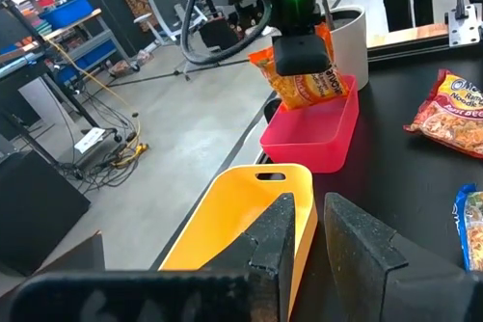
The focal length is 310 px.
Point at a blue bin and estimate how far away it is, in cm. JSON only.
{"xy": [73, 10], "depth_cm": 371.2}
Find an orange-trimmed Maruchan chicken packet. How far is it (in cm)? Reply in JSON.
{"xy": [466, 120], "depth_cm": 39.7}
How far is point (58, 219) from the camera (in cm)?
207.8
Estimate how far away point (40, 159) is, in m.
2.01
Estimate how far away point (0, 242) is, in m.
1.79
